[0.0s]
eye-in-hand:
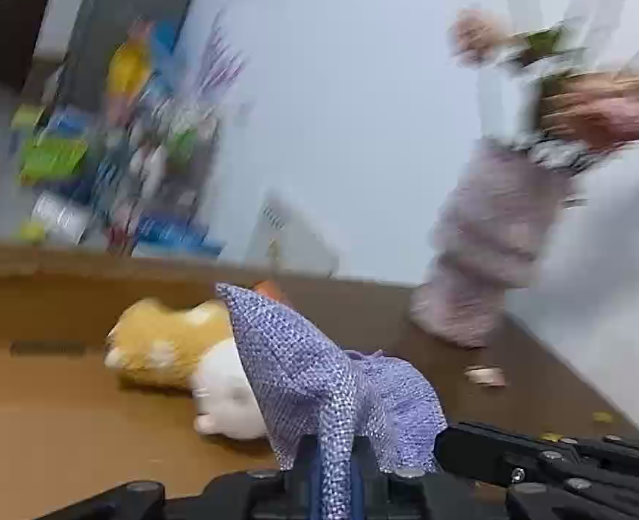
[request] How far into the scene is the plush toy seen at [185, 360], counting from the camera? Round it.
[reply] The plush toy seen at [185, 360] is at a depth of 36 centimeters.
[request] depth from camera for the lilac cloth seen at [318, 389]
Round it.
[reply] The range from the camera to the lilac cloth seen at [318, 389] is 14 centimeters.
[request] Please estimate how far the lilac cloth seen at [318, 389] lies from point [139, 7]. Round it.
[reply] A string stretched from the lilac cloth seen at [318, 389] to point [139, 7] would measure 289 centimeters.
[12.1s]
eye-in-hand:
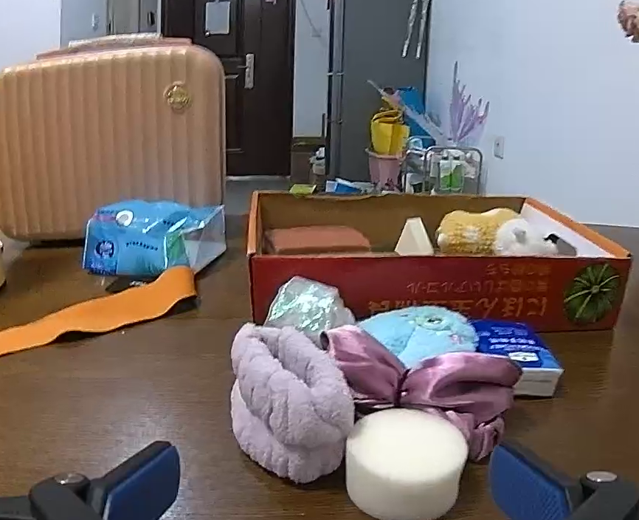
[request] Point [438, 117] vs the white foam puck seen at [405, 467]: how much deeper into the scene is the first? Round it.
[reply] With the white foam puck seen at [405, 467] set to zero depth, point [438, 117] sits at 258 centimeters.
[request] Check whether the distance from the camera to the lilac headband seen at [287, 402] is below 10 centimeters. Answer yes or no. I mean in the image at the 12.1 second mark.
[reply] no
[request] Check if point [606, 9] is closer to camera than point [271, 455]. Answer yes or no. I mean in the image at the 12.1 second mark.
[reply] no
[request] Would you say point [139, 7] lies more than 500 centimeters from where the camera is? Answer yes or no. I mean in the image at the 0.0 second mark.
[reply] no
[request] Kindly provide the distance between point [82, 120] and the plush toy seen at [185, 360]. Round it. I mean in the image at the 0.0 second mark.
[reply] The distance separating point [82, 120] and the plush toy seen at [185, 360] is roughly 262 centimeters.
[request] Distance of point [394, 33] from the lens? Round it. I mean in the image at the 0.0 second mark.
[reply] Looking through the camera, point [394, 33] is about 118 centimeters away.
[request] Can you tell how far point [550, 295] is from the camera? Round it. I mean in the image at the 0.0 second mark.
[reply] The camera depth at point [550, 295] is 77 centimeters.
